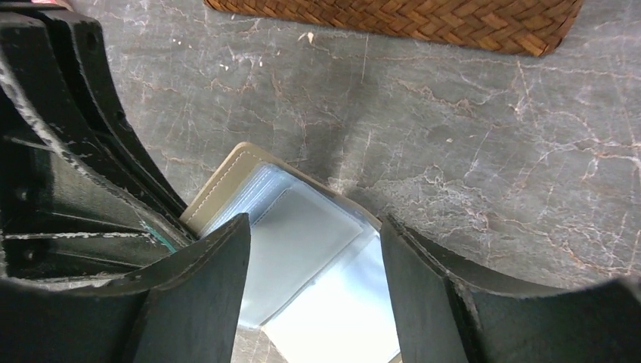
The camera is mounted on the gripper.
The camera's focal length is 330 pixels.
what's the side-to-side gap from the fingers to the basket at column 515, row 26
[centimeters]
9.9cm to the right, more or less.
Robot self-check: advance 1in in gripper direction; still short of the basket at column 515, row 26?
yes
